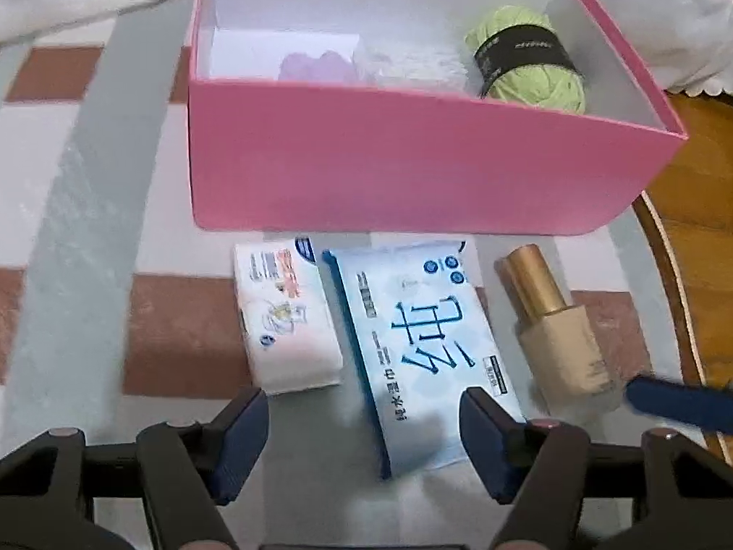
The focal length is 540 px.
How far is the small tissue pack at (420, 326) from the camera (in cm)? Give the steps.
Physical span ≈ 11.8 cm
Edge pixels: (399, 246), (456, 460)
Apparent span = √((456 - 399)² + (460 - 246)²) = 221 px
Distance from the camera = focal length × physical span / apparent span = 540 × 11.8 / 221 = 28.8 cm
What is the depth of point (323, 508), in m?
0.23
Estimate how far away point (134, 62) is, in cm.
35.5
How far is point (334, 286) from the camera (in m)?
0.30
